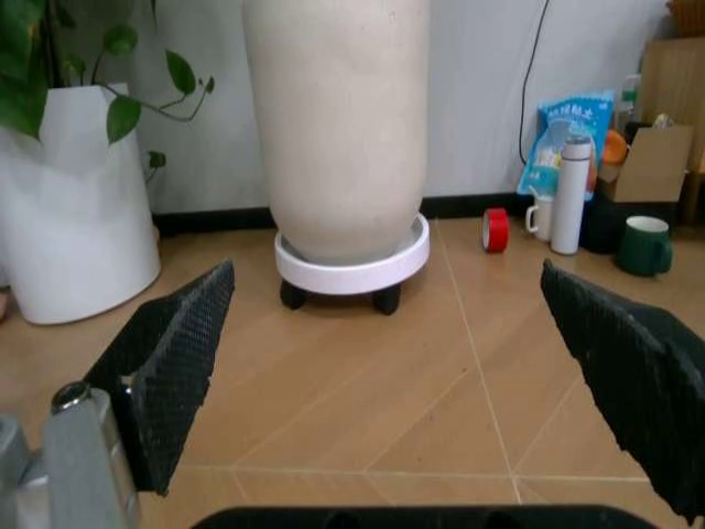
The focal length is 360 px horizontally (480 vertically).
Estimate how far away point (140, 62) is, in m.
1.17
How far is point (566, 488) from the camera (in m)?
0.46
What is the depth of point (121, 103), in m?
0.75
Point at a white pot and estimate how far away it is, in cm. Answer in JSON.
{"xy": [338, 68], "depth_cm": 62.6}
